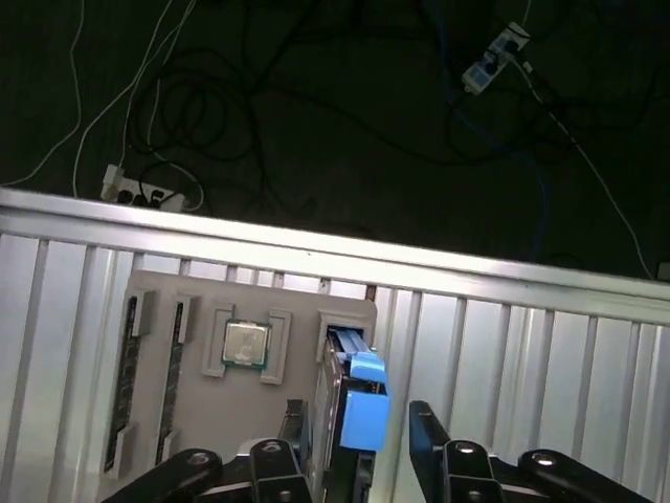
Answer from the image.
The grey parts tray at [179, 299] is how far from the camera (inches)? approximately 12.6 inches
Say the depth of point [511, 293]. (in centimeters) approximately 36.2 centimeters
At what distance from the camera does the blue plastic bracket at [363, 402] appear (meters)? approximately 0.195 meters
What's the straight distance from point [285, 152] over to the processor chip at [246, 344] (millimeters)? approximately 945 millimeters
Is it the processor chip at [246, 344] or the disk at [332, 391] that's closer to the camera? the disk
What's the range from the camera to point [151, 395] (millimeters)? approximately 338 millimeters
